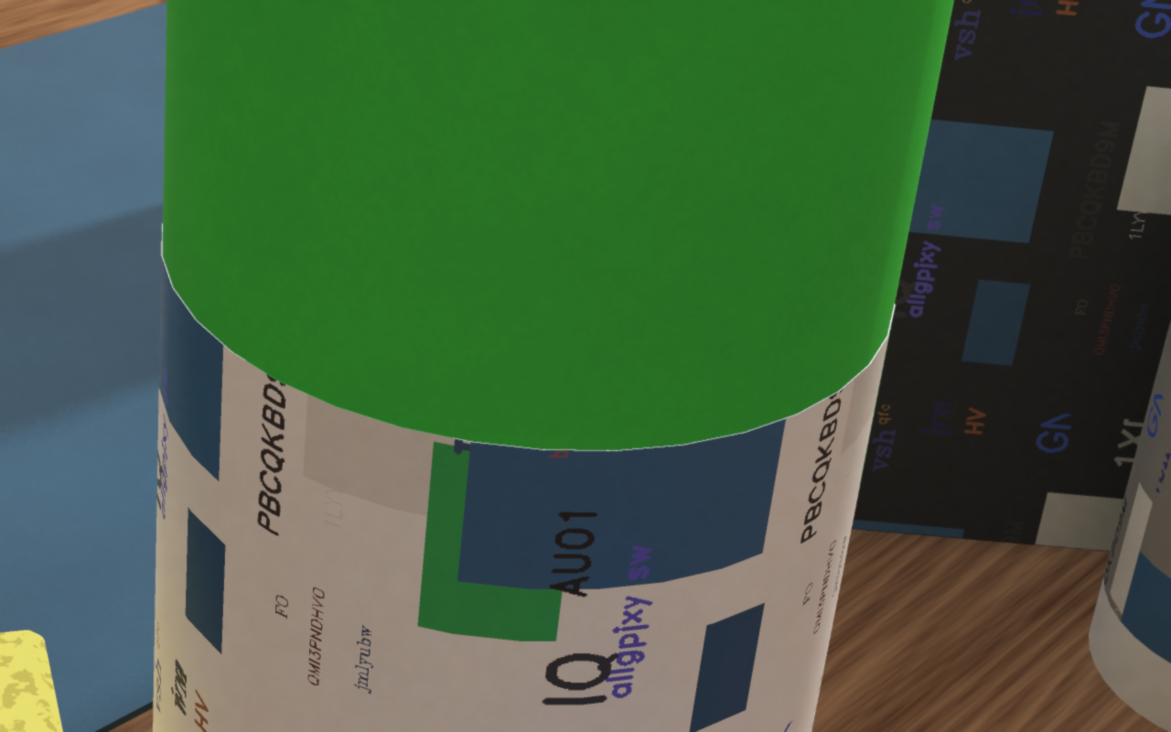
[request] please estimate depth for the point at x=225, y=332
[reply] 267mm
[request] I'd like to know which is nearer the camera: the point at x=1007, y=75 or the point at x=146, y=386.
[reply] the point at x=1007, y=75
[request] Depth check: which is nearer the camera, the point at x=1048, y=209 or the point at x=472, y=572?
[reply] the point at x=472, y=572
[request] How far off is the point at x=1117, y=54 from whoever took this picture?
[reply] 467mm
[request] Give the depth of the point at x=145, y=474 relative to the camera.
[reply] 514mm
